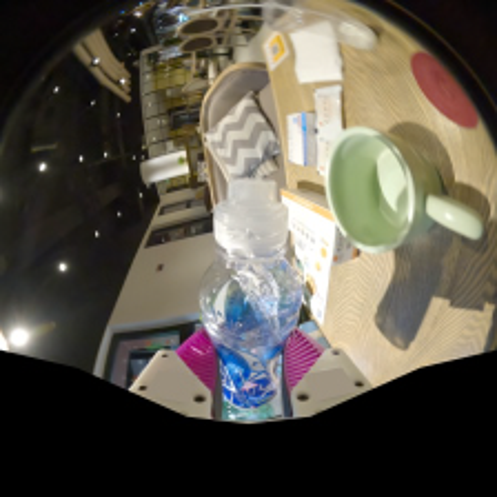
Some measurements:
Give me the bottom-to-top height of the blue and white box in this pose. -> ~3.1 centimetres
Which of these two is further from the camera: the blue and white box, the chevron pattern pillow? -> the chevron pattern pillow
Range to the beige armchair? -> ~95.7 centimetres
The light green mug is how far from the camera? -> ~16.8 centimetres
